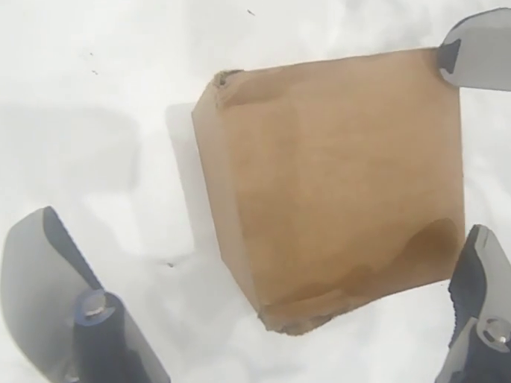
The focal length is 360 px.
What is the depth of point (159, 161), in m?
0.168
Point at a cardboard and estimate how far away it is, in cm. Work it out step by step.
Location: (334, 165)
Opposite edges: (320, 61), (350, 310)
Size in the image = sqrt((350 - 320)**2 + (310 - 61)**2) = 251 px
Actual size ~ 7.5 cm
Depth = focal length * actual size / size in the image = 360 * 7.5 / 251 = 10.8 cm
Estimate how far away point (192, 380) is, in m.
0.188
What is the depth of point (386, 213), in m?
0.108
